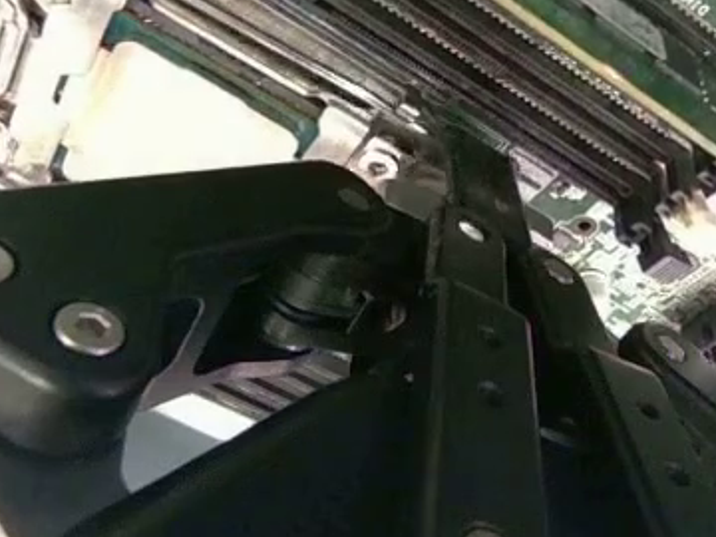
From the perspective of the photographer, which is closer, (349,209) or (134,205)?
(134,205)

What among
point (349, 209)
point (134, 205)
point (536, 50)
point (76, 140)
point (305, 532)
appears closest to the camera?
point (305, 532)

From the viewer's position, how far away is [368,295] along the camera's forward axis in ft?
0.379

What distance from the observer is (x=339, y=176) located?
12.0 cm

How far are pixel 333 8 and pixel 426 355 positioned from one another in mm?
76

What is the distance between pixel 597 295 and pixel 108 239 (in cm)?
12.3

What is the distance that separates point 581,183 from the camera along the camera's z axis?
0.153 m

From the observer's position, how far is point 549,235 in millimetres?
165

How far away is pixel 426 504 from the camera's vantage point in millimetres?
67

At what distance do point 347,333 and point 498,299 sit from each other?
24mm

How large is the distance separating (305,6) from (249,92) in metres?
0.022

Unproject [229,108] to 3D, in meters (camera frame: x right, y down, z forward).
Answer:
(-0.025, -0.031, 0.152)

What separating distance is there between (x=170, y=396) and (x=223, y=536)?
0.037 m

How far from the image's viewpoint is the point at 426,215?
132mm

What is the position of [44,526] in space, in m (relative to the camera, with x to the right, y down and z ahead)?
(-0.026, 0.021, 0.068)

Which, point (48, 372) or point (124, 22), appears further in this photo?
point (124, 22)

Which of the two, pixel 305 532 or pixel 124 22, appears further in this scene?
pixel 124 22

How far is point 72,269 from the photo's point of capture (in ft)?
0.258

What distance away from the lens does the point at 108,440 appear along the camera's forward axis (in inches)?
2.93

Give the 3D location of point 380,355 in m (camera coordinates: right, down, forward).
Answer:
(0.003, 0.012, 0.108)

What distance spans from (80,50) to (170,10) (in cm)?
2.0

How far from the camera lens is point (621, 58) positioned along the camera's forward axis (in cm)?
10.7

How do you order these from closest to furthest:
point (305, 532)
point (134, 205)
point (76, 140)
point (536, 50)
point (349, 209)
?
point (305, 532) < point (134, 205) < point (349, 209) < point (536, 50) < point (76, 140)
